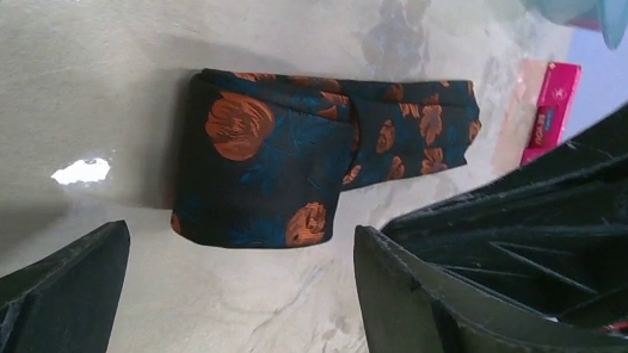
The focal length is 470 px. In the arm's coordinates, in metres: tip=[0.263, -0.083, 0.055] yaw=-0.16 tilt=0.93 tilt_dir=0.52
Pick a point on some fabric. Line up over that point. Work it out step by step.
Fabric: at (274, 144)
Spot straight below the gripper: (192, 209)
Gap right in the image ≈ 0.024 m
Gap up in the image ≈ 0.022 m
Image right, in the arm's axes = (cos(yaw), sin(yaw)) = (cos(-0.16), sin(-0.16)) = (0.987, -0.159)
Image up, in the arm's axes = (-sin(yaw), cos(yaw)) = (0.159, 0.987)
Move = gap right × image right + gap up × image up = 0.024 × (0.987, -0.159) + 0.022 × (0.159, 0.987) = (0.027, 0.018) m
Goal = tip + move = (0.263, -0.083) + (0.027, 0.018) = (0.290, -0.065) m
Length of the move = √(0.027² + 0.018²) = 0.032 m
Lined up before moving (within 0.02 m)? 0.032 ≥ 0.02, so no
